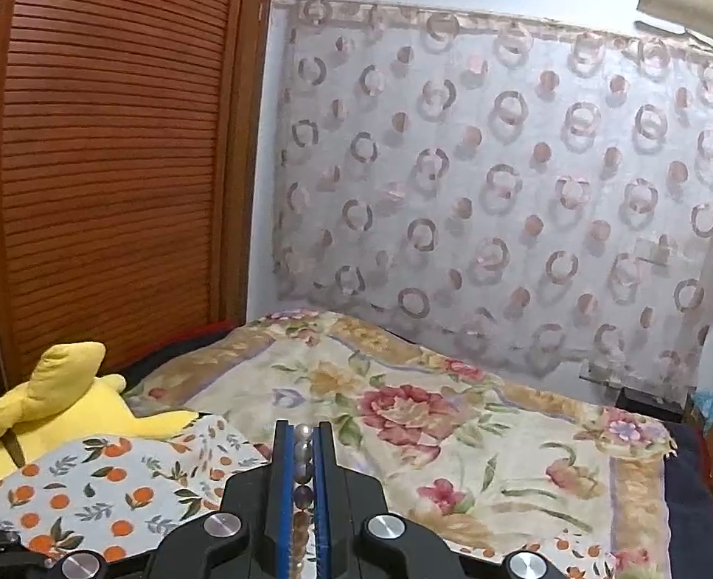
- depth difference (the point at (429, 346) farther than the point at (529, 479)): 1261 mm
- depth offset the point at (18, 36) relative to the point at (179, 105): -464 mm
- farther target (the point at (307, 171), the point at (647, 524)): the point at (307, 171)
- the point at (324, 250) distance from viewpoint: 2254 mm
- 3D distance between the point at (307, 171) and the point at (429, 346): 1039 mm
